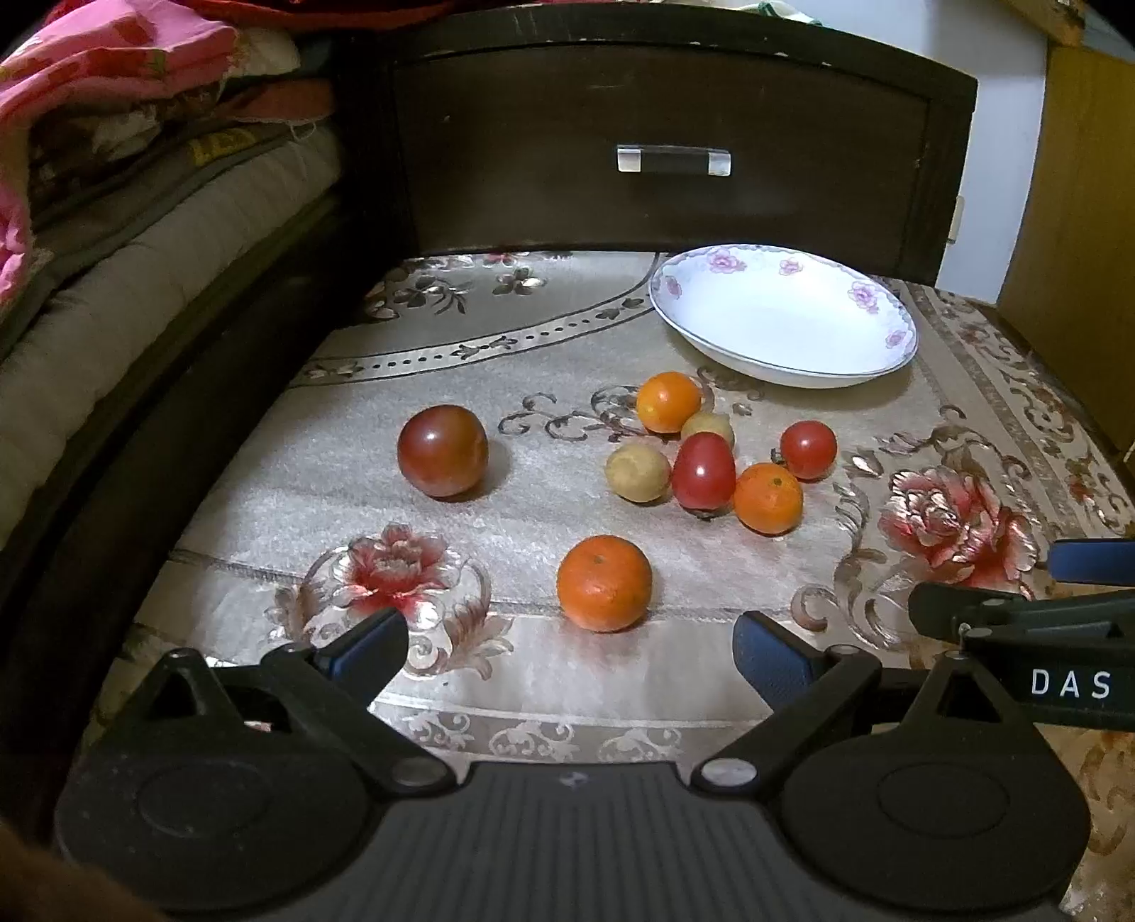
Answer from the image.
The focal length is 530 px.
In image terms, the vertical direction the small red tomato located at <703, 478> must move to reach the metal drawer handle is up.
The direction the white floral plate located at <794, 318> must move sideways to be horizontally centred in the image is left.
The vertical direction in the picture that takes the white floral plate located at <794, 318> to the metal drawer handle is up.
